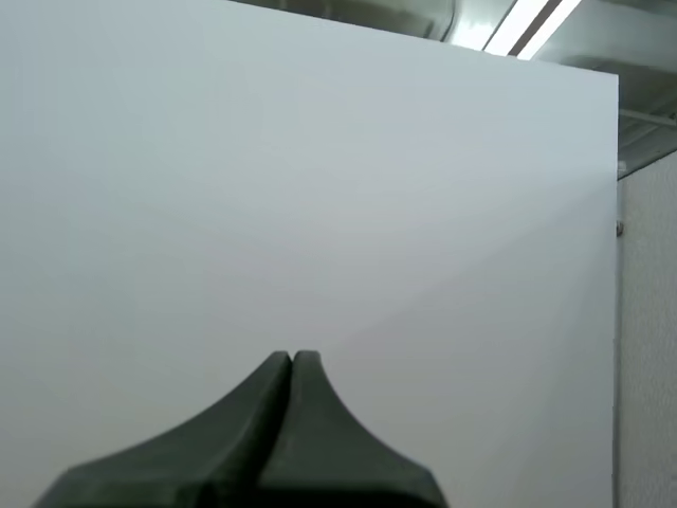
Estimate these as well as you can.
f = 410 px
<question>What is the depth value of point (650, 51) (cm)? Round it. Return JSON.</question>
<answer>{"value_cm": 173}</answer>
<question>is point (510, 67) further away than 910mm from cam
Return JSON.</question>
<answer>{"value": false}</answer>
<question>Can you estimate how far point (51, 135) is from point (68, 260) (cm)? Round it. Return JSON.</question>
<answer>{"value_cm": 15}</answer>
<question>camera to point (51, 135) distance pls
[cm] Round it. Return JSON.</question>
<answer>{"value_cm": 47}</answer>
